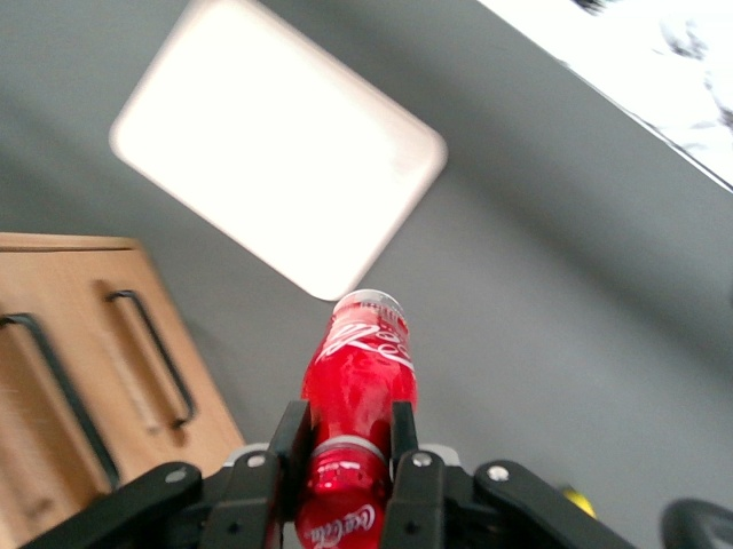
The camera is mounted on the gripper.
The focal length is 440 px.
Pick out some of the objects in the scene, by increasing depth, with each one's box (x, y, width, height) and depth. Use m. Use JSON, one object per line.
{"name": "wooden cabinet", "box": [0, 233, 244, 316], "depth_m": 0.420}
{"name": "black curved object", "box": [105, 289, 92, 139], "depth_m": 0.488}
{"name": "white rectangular board", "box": [110, 0, 337, 301], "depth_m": 0.585}

